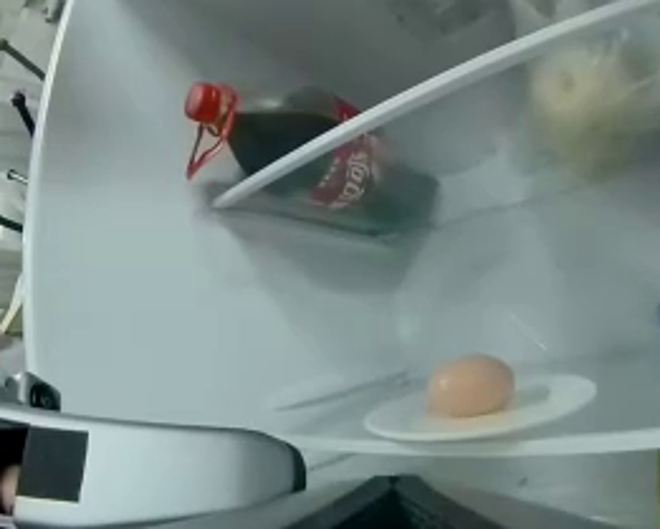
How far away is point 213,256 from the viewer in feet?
1.066

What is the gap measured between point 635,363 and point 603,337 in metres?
0.045

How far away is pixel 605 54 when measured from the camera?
0.700ft

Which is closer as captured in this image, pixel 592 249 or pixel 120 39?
pixel 120 39

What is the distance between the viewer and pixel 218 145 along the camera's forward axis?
254 mm

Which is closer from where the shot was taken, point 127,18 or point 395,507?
point 395,507

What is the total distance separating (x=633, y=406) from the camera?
12.00 inches

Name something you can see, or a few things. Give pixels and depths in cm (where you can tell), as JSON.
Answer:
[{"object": "white bag", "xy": [598, 77], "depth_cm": 22.2}, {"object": "egg", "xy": [469, 391]}]

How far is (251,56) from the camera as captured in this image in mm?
401

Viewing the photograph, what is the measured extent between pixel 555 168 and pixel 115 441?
46.3cm

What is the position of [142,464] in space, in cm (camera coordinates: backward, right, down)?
(-8.7, -4.9, 4.9)

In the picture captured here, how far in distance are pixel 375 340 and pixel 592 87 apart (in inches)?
13.92

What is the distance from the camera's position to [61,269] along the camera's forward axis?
23.4 centimetres

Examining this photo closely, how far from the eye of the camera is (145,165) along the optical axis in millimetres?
295

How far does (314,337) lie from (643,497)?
39.5 centimetres

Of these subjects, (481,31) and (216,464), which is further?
(481,31)

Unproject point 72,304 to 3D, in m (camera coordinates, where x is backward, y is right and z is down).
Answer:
(-0.233, -0.169, 0.023)

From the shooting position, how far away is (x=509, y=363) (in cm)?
41.2
